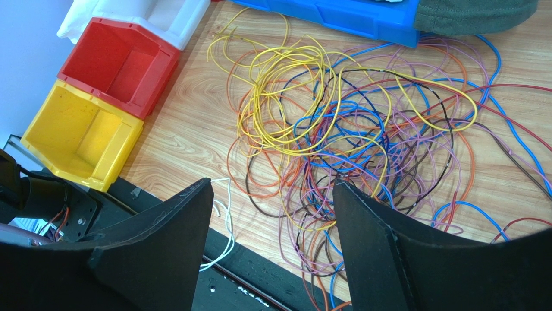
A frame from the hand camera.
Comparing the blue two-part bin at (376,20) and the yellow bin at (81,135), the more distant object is the yellow bin.
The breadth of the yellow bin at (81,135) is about 0.122 m.
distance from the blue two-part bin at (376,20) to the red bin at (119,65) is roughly 0.470 m
